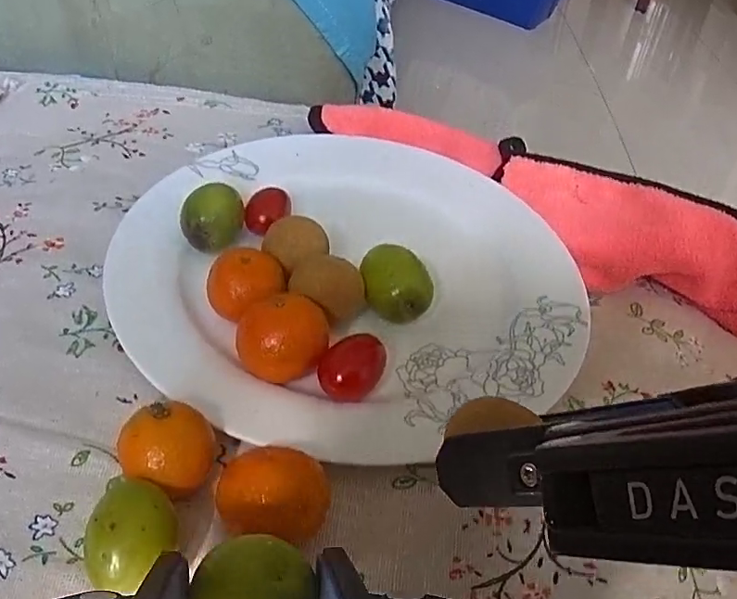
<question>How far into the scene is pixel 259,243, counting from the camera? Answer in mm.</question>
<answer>310mm</answer>
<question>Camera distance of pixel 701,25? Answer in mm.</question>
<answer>2493mm</answer>
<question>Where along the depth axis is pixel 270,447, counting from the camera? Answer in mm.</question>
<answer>210mm</answer>
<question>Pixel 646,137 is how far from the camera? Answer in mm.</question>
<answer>1370mm</answer>
